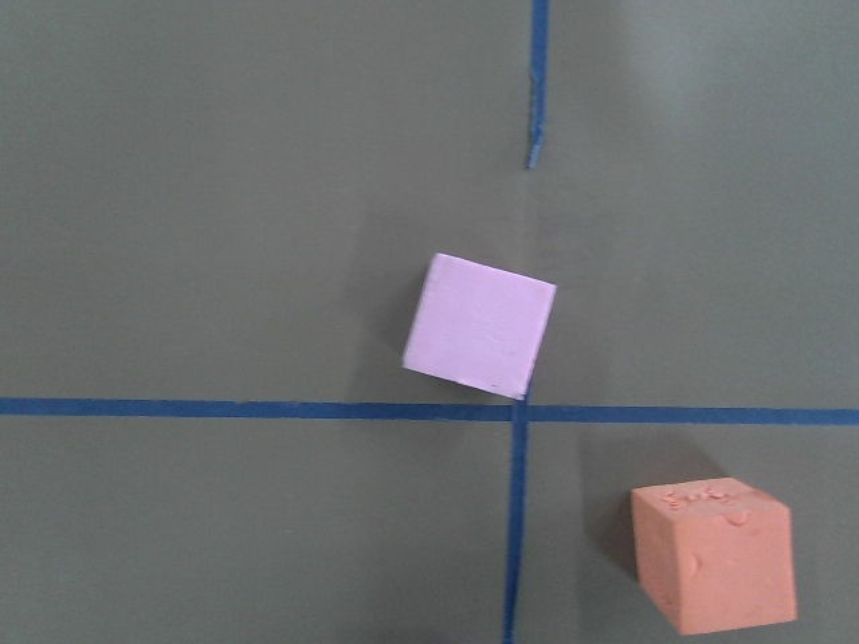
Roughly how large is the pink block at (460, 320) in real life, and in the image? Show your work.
Physical size ~ 6.3 cm
Opposite edges: (417, 308), (540, 343)
Apparent size = sqrt((540 - 417)**2 + (343 - 308)**2) = 128 px
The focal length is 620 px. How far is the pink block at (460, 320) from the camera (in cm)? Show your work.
Depth = focal length * physical size / apparent size = 620 * 6.3 / 128 = 30.5 cm
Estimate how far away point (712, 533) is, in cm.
31.6
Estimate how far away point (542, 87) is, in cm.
36.7
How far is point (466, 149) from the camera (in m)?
0.366
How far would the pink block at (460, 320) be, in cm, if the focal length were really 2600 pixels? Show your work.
Depth = focal length * physical size / apparent size = 2600 * 6.3 / 128 = 128.0 cm
